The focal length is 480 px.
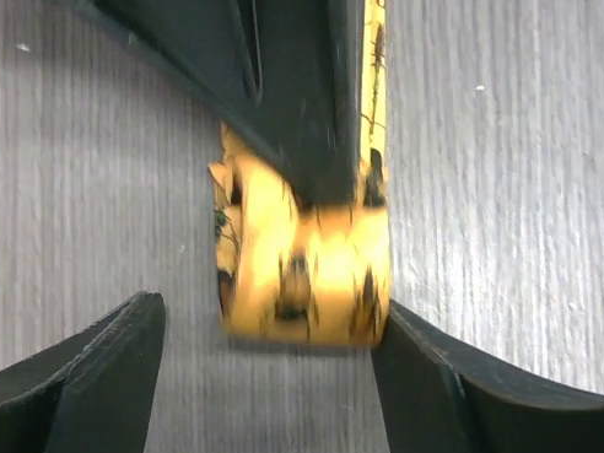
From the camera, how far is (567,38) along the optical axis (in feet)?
0.537

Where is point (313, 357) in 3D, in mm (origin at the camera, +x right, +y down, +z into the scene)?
(4, 42, 152)

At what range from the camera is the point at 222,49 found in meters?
0.112

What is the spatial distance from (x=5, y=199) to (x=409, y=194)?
13.6 centimetres

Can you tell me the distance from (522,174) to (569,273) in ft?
0.112

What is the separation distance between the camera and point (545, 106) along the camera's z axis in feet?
0.528

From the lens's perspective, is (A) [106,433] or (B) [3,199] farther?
(B) [3,199]

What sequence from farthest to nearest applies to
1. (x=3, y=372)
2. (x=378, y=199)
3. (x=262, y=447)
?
1. (x=262, y=447)
2. (x=378, y=199)
3. (x=3, y=372)

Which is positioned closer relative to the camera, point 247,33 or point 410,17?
point 247,33

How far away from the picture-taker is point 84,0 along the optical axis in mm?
104

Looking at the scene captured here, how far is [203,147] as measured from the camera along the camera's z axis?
6.33 inches

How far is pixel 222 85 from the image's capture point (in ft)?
0.383

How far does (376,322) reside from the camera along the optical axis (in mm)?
128

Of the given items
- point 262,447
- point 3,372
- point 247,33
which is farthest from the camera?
point 262,447

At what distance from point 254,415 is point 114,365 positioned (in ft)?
0.209

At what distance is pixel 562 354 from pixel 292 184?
101mm

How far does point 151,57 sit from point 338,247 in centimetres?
6.5

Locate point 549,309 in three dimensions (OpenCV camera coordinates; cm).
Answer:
(7.8, 2.6, 15.4)

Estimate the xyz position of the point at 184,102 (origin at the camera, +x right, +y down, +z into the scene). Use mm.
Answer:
(-40, -42, 163)

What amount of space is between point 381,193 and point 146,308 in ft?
0.232

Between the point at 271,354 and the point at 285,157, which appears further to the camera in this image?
the point at 271,354

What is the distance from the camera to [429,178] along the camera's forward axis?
0.159m

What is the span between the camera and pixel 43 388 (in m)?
0.074
